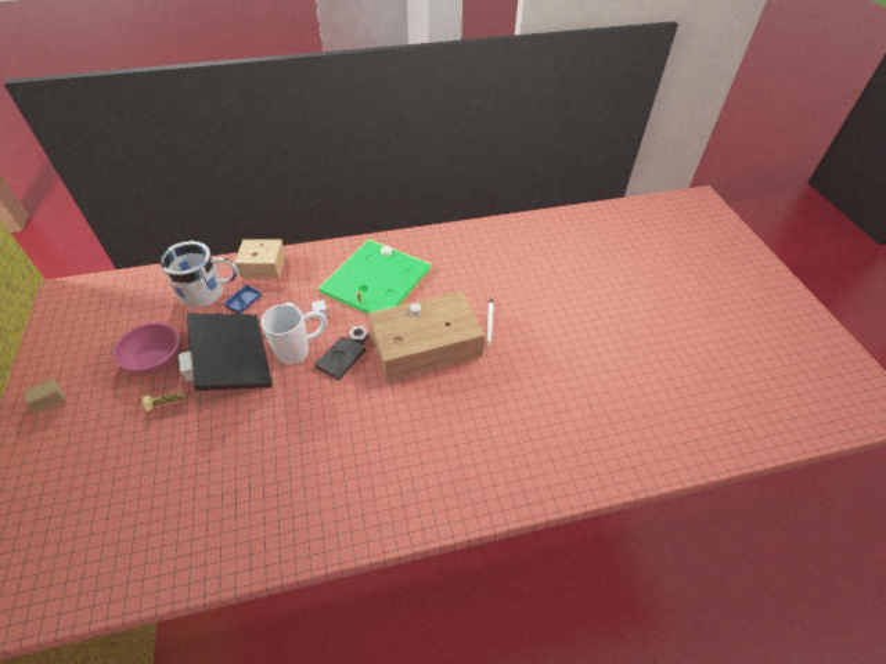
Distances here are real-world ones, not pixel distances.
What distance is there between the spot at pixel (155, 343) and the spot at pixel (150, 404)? 15.6 centimeters
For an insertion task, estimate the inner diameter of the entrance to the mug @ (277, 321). 6.9 centimeters
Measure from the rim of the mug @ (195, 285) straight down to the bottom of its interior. 9.3 centimeters
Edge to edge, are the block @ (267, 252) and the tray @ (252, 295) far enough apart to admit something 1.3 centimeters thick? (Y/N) Y
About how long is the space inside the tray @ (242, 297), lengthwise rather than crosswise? 6.1 centimeters
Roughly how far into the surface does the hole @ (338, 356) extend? 0.5 centimeters
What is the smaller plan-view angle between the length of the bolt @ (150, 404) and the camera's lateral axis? 19°
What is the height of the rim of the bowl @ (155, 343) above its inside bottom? 3.1 centimeters
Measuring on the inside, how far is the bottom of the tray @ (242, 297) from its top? 0.8 centimeters
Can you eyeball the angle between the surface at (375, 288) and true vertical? 89°
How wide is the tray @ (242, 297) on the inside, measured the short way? 4.0 centimeters
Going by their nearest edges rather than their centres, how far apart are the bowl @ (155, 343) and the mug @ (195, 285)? 7.5 centimeters
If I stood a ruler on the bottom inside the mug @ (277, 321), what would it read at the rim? 8.8 centimeters
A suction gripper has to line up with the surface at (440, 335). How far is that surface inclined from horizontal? 0°
